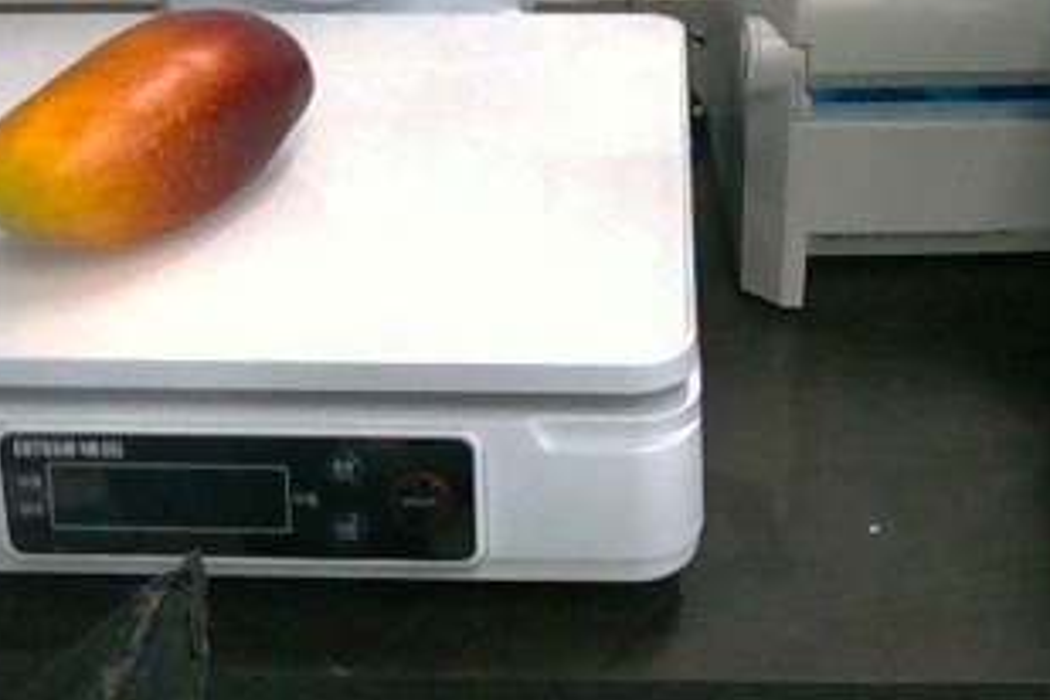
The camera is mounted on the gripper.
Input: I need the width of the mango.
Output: 5.8 centimetres
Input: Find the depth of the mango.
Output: 39.6 centimetres
